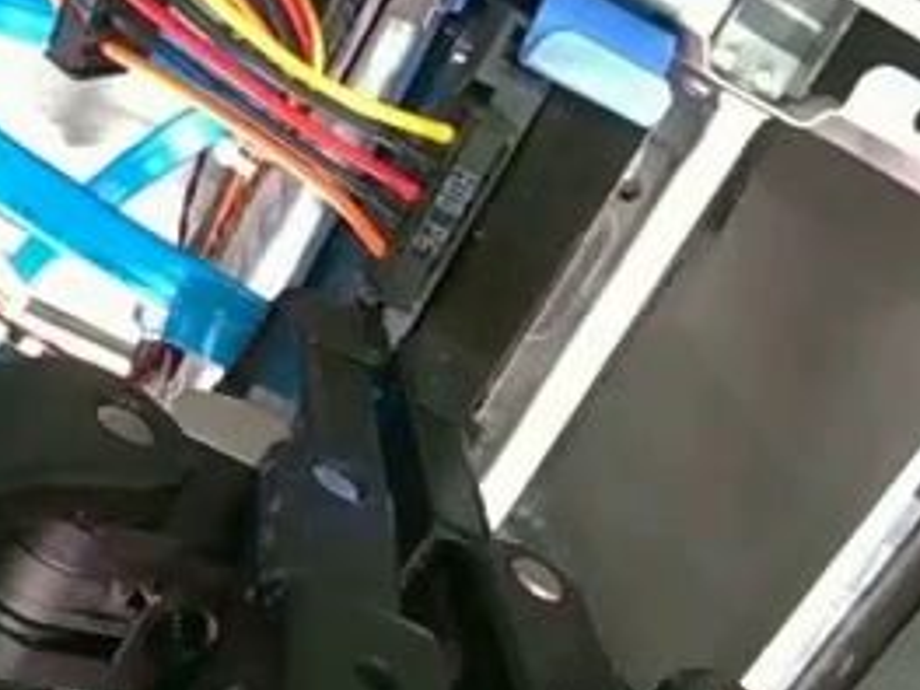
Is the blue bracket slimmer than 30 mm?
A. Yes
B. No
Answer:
A
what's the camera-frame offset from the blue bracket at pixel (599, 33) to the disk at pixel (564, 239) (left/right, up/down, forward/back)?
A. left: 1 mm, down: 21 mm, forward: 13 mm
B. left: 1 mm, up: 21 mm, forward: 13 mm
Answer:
A
